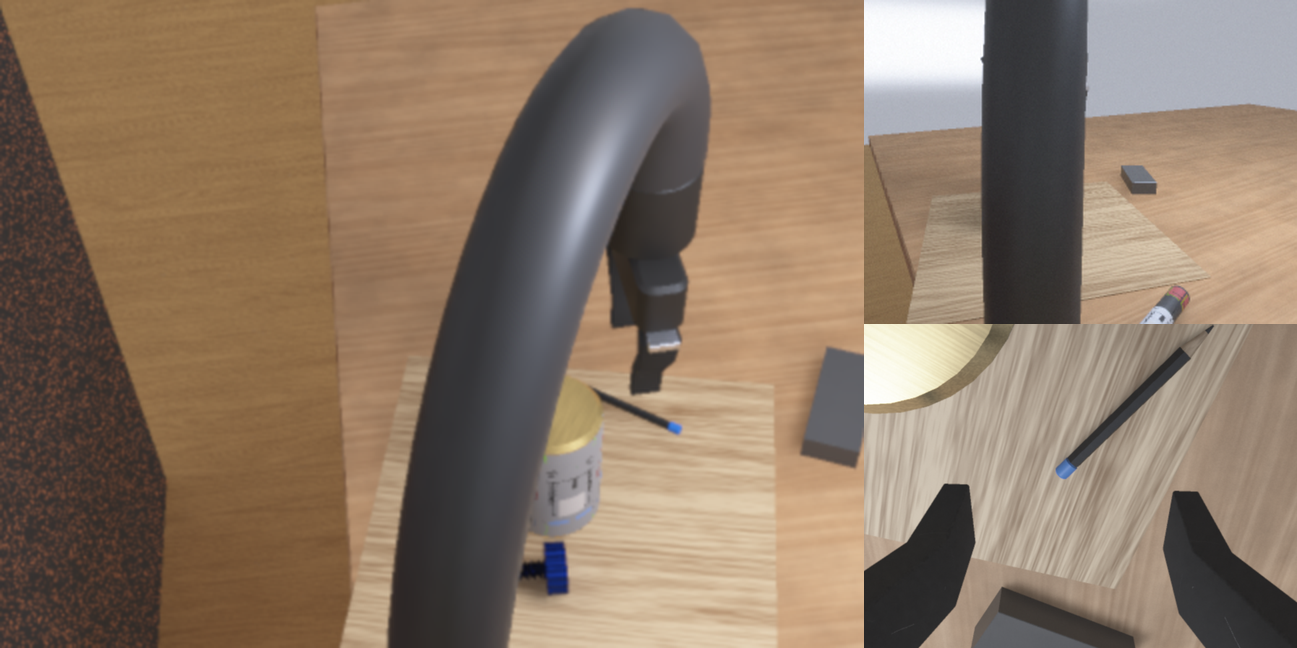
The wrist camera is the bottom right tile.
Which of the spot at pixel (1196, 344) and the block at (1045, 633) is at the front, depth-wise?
spot at pixel (1196, 344)

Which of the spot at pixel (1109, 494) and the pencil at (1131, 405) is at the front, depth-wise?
pencil at (1131, 405)

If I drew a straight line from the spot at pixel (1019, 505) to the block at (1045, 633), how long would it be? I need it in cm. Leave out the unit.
8.7

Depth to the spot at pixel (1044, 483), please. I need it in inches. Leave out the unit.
9.5

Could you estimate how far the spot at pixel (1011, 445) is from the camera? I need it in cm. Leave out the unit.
22.9

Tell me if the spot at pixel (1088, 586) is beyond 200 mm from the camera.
yes

